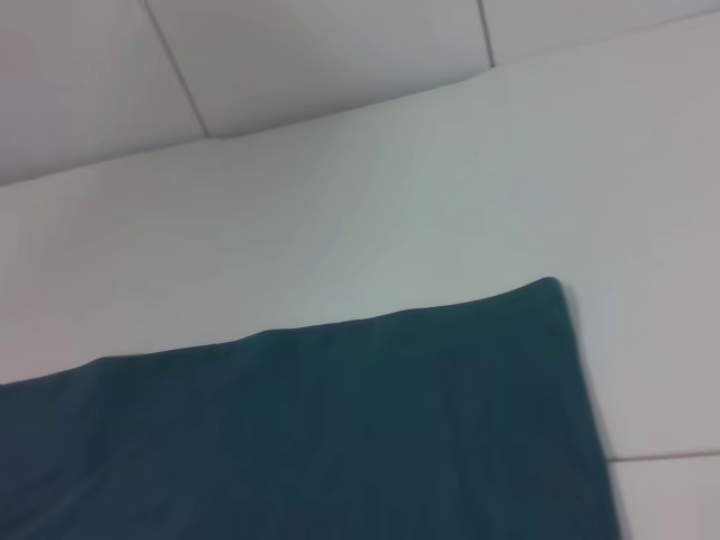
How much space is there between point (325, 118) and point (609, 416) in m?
0.515

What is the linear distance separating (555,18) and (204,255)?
41.9cm

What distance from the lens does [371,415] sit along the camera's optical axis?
41.2cm

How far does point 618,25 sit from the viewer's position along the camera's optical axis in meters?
0.693

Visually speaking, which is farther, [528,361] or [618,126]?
[618,126]

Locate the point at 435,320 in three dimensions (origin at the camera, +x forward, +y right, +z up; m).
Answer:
(0.462, 0.047, -0.033)

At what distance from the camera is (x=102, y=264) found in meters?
0.680

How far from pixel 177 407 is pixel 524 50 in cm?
49.7

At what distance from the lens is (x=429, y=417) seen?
1.301 feet

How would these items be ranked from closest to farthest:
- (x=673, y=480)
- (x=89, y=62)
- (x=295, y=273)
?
1. (x=673, y=480)
2. (x=295, y=273)
3. (x=89, y=62)

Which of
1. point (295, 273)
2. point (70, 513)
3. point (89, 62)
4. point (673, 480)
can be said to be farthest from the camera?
point (89, 62)

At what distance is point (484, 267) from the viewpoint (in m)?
0.495

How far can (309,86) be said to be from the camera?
76.5cm

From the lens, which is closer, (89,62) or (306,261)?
(306,261)

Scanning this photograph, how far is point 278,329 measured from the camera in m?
0.506

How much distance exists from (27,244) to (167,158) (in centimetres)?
18.5

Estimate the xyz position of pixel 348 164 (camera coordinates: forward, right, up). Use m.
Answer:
(0.677, -0.019, 0.107)

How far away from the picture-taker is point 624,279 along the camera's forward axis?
1.457ft

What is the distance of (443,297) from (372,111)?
33.6cm

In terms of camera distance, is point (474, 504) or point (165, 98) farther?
point (165, 98)

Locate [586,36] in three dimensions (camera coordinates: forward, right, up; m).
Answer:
(0.702, 0.224, 0.241)

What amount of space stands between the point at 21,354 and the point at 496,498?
1.463 feet

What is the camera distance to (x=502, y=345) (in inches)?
16.65
